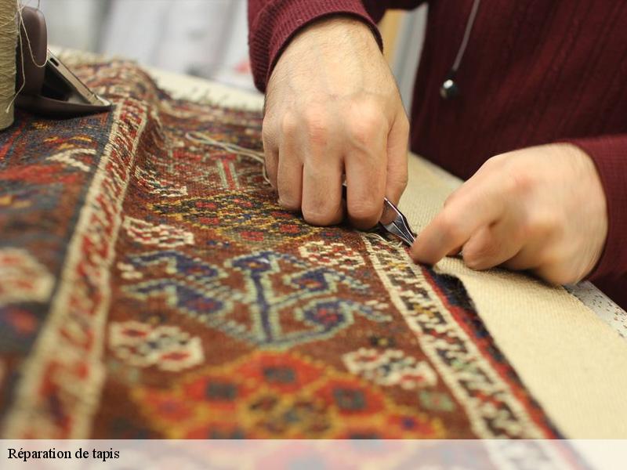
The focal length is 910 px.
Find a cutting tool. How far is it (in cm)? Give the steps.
Position in the image: (393, 221)
Edge pixels: (345, 182), (414, 239)
Size in the image = sqrt((414 - 345)^2 + (239 - 182)^2) = 89 px
Physical size: about 5.0 cm
Distance from the camera = focal length * physical size / size in the image = 910 * 5.0 / 89 = 51.1 cm
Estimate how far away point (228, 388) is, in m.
0.347
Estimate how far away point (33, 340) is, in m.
0.319
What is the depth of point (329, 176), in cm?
48.9
